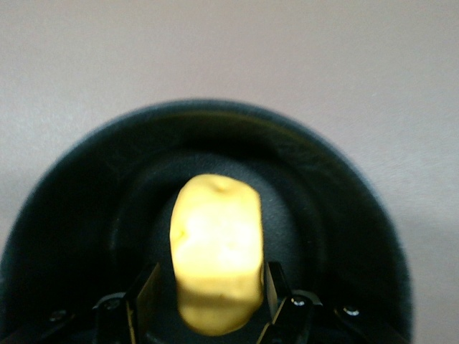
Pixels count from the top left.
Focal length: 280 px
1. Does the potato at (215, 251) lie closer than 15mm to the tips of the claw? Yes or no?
No
